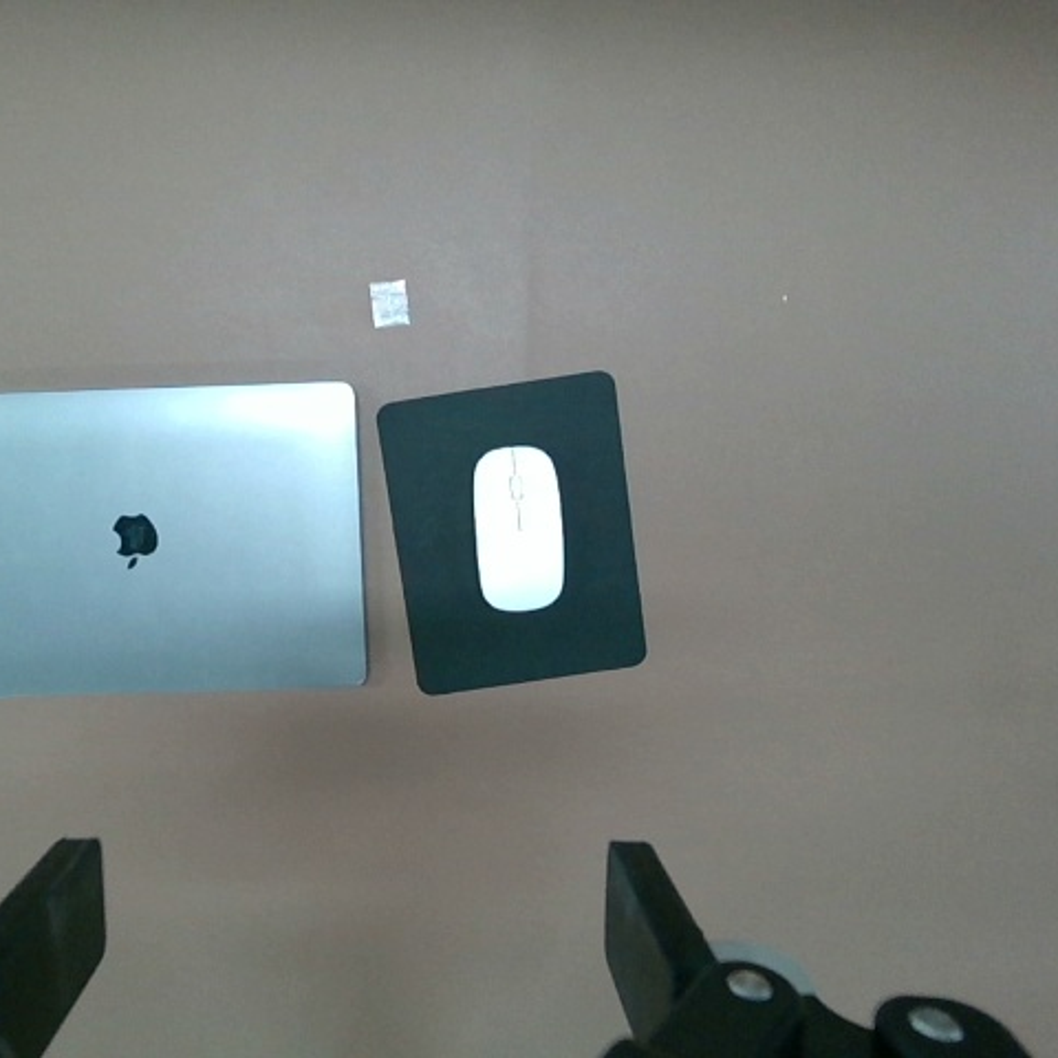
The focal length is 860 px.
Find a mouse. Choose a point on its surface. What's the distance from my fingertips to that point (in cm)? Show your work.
Where the fingertips would meet: pixel (356, 861), depth ≈ 16.4 cm
Mouse: pixel (514, 479), depth ≈ 58.8 cm
Ahead = object depth - fingertip depth = 58.8 - 16.4 = 42.4 cm
Right of the fingertips ≈ 8.2 cm
Down from the fingertips ≈ -10.3 cm
Total distance = sqrt(ahead^2 + right^2 + down^2) = sqrt(42.4^2 + 8.2^2 + (-10.3)^2) = 44.4 cm
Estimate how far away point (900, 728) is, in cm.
61.2
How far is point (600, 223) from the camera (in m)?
0.56
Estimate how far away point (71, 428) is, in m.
0.58
